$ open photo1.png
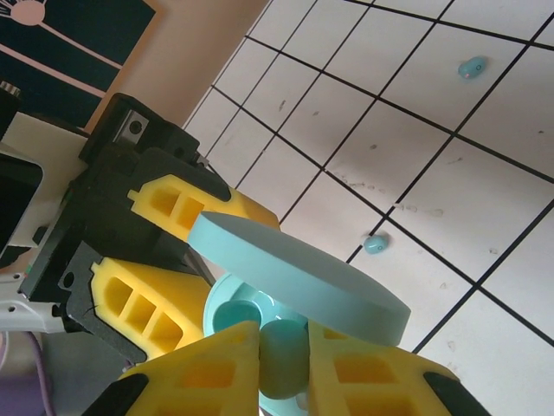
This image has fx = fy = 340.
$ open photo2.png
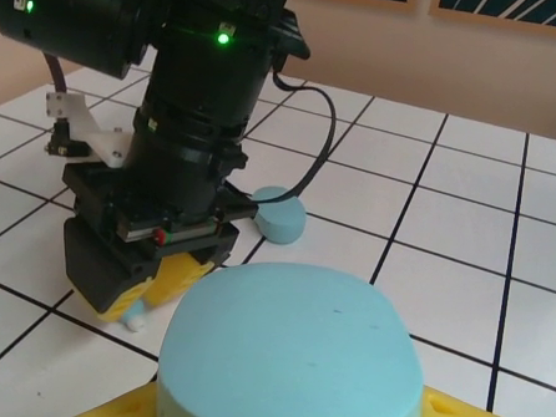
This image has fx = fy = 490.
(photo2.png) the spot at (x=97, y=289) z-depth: 27.5 centimetres
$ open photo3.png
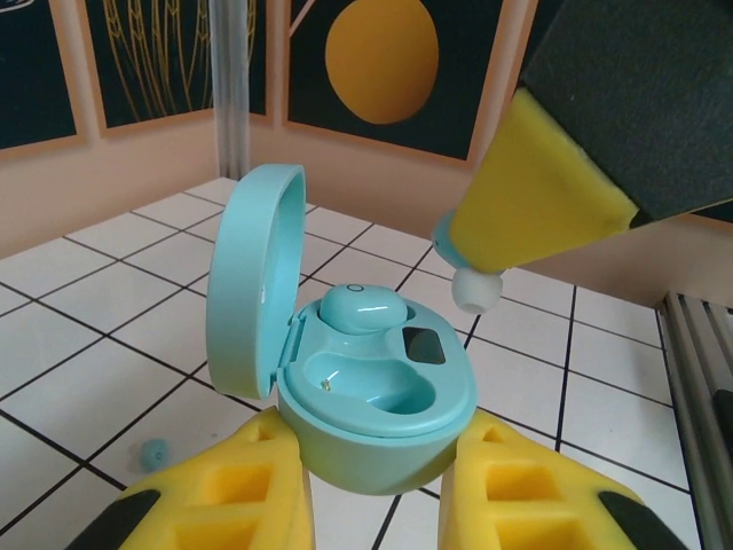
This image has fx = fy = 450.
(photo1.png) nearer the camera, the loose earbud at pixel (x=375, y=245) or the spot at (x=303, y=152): the loose earbud at pixel (x=375, y=245)
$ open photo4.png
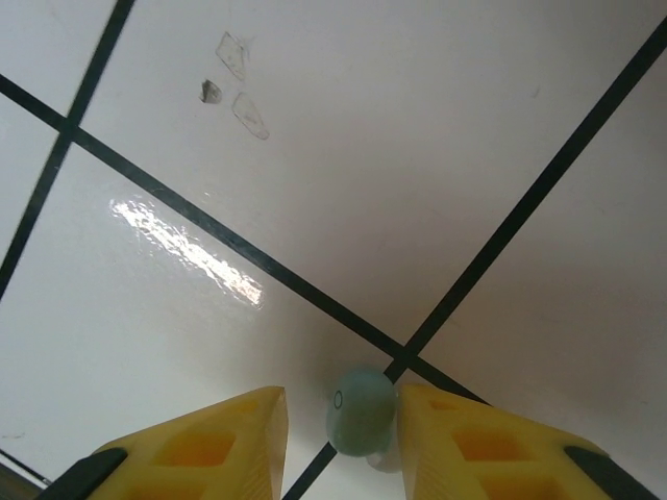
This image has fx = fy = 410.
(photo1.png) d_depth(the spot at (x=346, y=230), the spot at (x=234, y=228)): 28.0 centimetres
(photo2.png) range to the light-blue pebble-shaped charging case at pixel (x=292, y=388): 6.2 centimetres
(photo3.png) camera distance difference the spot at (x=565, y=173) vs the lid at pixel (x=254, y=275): 2.0 centimetres
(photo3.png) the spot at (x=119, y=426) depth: 33.6 centimetres
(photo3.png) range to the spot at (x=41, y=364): 37.8 centimetres
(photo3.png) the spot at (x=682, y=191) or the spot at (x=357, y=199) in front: the spot at (x=682, y=191)
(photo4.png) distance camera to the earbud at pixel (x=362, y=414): 9.6 centimetres
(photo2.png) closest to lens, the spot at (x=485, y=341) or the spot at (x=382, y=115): the spot at (x=485, y=341)
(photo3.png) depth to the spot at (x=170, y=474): 6.7 centimetres
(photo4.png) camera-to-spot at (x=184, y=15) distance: 9.1 centimetres
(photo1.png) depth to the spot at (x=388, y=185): 34.7 centimetres
